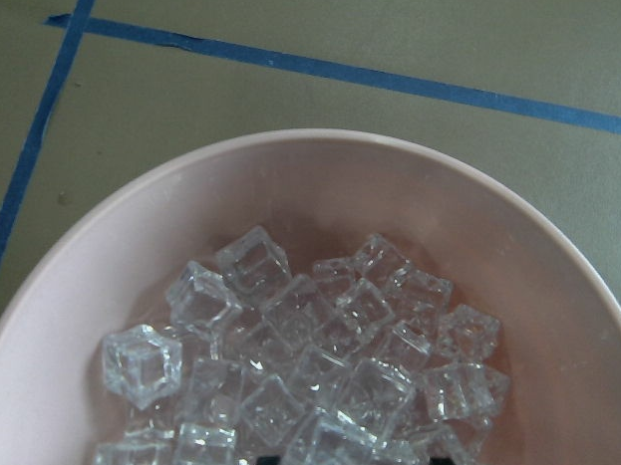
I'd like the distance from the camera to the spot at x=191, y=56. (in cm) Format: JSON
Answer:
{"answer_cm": 26.0}
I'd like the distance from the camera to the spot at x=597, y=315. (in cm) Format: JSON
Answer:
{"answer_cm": 14.3}
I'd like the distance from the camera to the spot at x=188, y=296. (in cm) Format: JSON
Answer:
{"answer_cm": 19.2}
